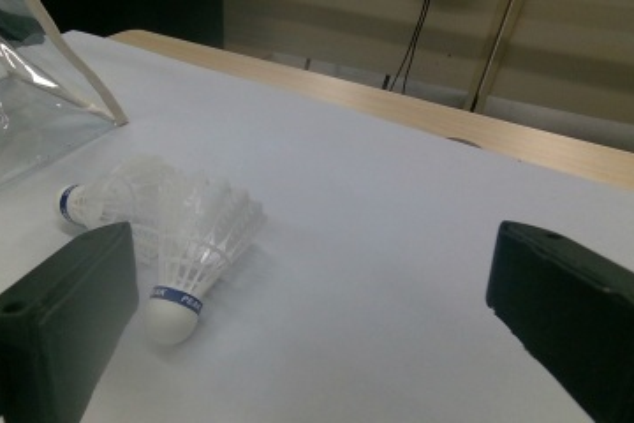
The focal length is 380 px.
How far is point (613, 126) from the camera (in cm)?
116.5
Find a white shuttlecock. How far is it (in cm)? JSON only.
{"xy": [212, 217], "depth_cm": 19.1}
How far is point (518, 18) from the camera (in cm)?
113.3
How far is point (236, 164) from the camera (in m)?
0.303
